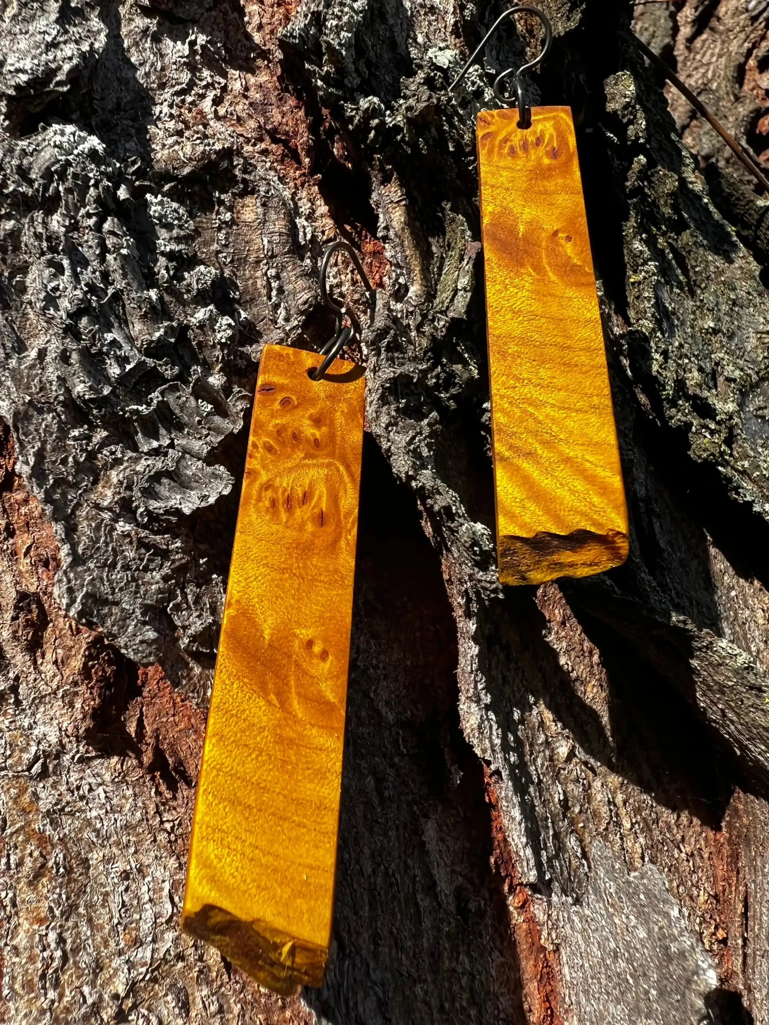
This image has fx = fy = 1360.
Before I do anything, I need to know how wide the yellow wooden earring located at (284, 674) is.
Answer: 1.4 cm.
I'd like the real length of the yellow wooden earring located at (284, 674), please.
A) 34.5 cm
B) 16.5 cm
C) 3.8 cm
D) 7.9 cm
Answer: D)
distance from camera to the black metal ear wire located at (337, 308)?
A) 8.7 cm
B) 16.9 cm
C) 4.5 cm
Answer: B)
